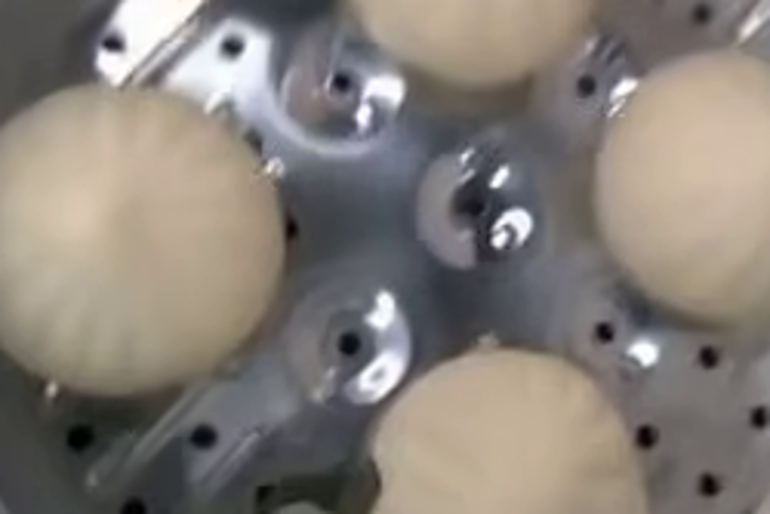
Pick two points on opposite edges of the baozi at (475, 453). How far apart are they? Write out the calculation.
Real span ≈ 6.7 cm
Opposite edges: (374, 453), (636, 453)
Apparent span = 636 - 374 = 262 px
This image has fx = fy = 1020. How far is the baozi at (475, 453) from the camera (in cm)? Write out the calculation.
Depth = focal length · real span / apparent span = 1020 · 6.7 / 262 = 26.1 cm
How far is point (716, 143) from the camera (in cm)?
25.9
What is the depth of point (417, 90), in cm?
28.4
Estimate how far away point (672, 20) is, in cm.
30.5
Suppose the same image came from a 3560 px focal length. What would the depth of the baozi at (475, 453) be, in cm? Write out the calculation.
Depth = focal length · real span / apparent span = 3560 · 6.7 / 262 = 91.0 cm
